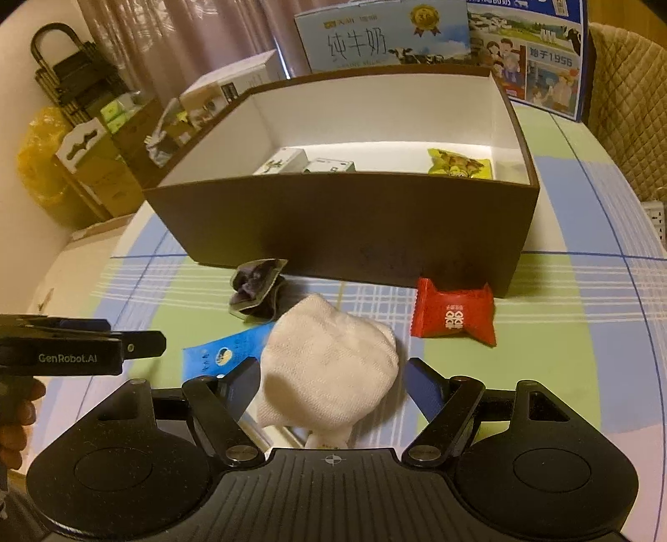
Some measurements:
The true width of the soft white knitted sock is 7.7 cm.
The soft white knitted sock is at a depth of 18.3 cm.
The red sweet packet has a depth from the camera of 22.3 cm.
